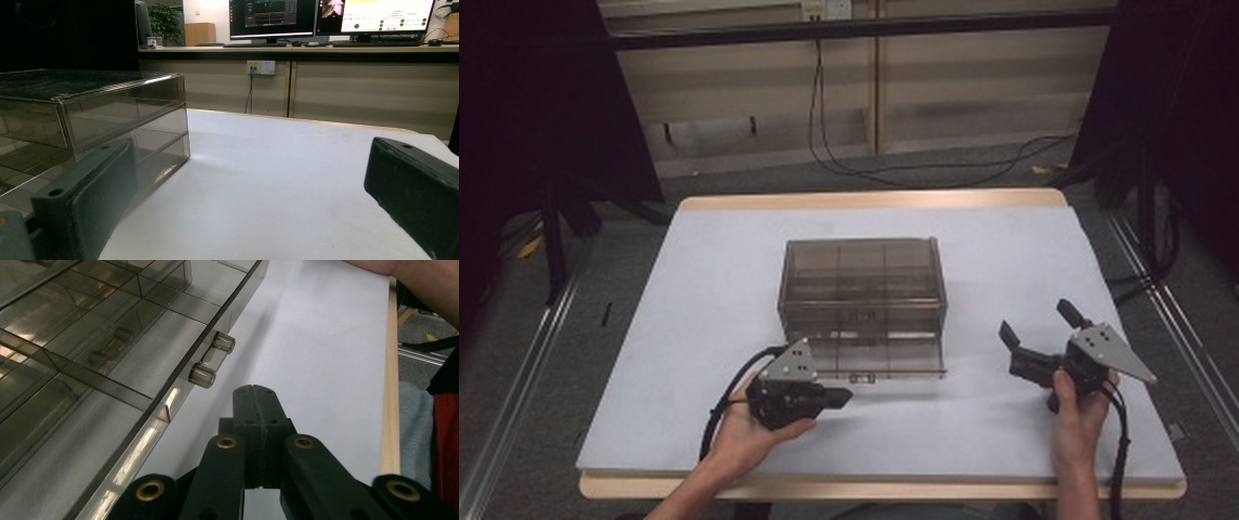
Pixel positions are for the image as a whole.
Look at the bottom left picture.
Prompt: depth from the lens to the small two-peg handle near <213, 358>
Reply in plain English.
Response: Its depth is about 11.3 centimetres.

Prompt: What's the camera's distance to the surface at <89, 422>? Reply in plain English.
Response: It's 14.6 centimetres away.

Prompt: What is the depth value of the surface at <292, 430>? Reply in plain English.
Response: Roughly 8.1 centimetres from the viewpoint.

